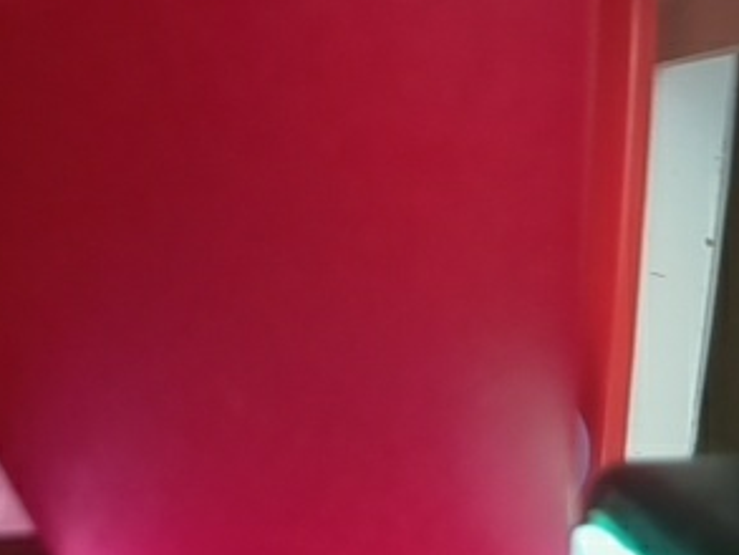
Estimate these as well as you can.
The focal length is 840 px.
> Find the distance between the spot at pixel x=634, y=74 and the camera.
Close to 309 mm.
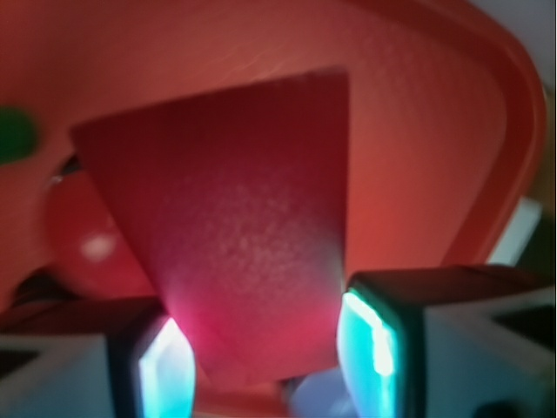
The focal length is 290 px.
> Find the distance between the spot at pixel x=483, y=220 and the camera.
Close to 151 mm.
